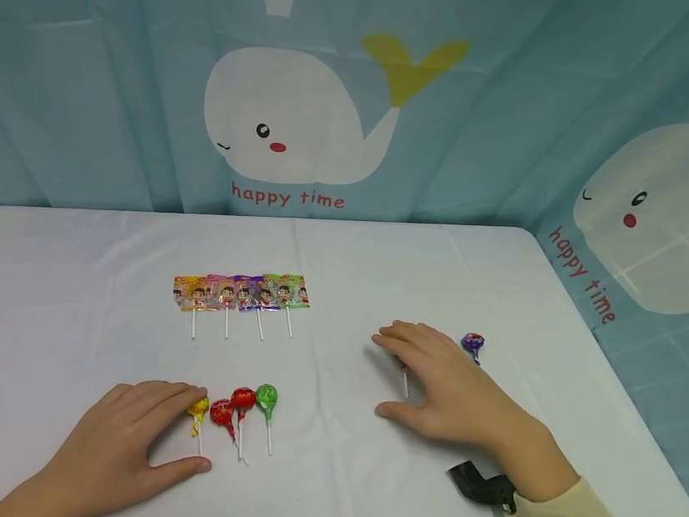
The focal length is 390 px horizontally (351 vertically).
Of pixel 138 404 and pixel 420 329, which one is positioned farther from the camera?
pixel 420 329

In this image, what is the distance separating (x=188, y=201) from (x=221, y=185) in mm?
64

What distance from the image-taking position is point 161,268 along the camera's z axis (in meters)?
0.531

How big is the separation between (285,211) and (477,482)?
47.1 cm

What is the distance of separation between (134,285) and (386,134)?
0.409 meters

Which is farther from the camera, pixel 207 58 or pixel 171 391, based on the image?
pixel 207 58

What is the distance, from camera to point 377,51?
1.458ft

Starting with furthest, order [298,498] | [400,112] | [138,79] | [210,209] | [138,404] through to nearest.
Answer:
1. [210,209]
2. [400,112]
3. [138,79]
4. [298,498]
5. [138,404]

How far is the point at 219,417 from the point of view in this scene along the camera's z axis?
405 mm

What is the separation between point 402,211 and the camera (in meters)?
0.695

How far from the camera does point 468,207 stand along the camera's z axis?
73.7 cm

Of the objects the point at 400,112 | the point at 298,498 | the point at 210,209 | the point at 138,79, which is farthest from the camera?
the point at 210,209

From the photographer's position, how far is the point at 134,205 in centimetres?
59.6

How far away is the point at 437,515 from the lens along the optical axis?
40.6 cm

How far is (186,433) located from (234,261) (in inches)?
10.61

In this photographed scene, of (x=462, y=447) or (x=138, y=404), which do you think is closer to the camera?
(x=138, y=404)

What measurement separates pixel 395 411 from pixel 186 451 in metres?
0.233

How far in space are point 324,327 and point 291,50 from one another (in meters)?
0.374

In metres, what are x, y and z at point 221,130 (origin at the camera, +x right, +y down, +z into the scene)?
(-0.167, -0.194, 0.523)

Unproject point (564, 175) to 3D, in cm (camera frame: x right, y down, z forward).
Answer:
(34.4, -14.4, 67.7)

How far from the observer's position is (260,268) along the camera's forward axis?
570mm

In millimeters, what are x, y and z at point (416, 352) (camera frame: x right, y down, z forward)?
(81, 119, 457)

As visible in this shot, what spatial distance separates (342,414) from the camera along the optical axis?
1.499 ft
